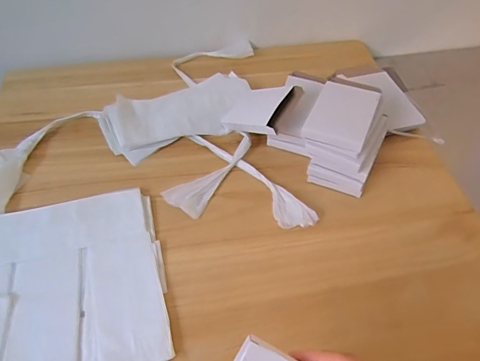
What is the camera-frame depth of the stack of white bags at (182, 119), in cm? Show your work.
Opposite edges: (105, 137), (250, 88)
Actual size across the line of sight: about 27.2 cm
Apparent size = sqrt((250 - 105)^2 + (137 - 88)^2) = 153 px
Focal length: about 380 px
Depth = focal length * actual size / apparent size = 380 * 27.2 / 153 = 67.6 cm
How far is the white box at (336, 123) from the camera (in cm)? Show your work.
Opposite edges: (352, 85), (329, 145)
Actual size across the line of sight: about 9.5 cm
Apparent size = sqrt((352 - 329)^2 + (145 - 85)^2) = 64 px
Depth = focal length * actual size / apparent size = 380 * 9.5 / 64 = 56.4 cm
